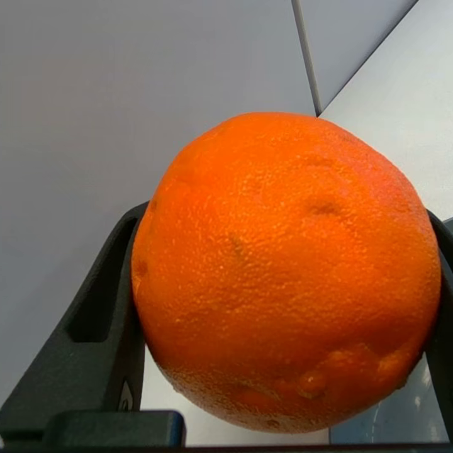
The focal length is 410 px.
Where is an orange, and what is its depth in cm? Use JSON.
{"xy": [286, 255], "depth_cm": 7.0}
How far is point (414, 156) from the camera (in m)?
0.22
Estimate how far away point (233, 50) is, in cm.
19.3
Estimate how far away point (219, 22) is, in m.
0.18
